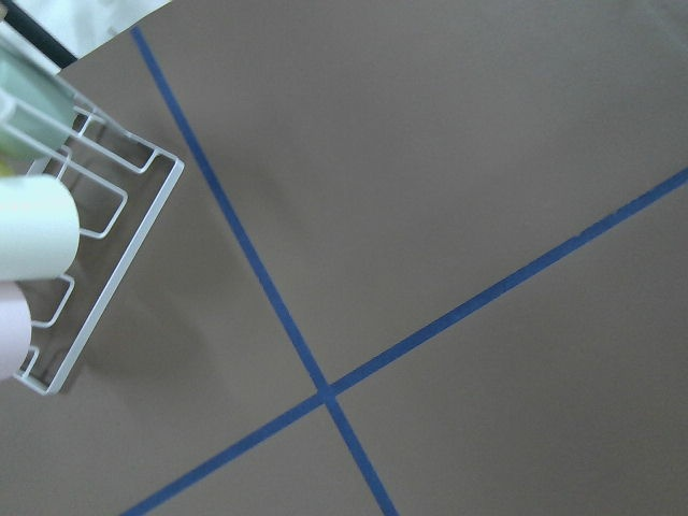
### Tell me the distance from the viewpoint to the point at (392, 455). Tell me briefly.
382 mm or so.

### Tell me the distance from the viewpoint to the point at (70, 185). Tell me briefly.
465 mm or so.

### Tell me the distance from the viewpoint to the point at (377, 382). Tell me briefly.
394 mm or so.

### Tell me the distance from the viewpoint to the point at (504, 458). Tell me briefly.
371 mm or so.

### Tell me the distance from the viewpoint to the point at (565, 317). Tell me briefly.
383 mm or so.

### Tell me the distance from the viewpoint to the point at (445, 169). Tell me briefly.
418 mm or so.

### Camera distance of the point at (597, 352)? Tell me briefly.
Estimated at 375 mm.

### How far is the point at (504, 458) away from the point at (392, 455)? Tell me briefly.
83 mm

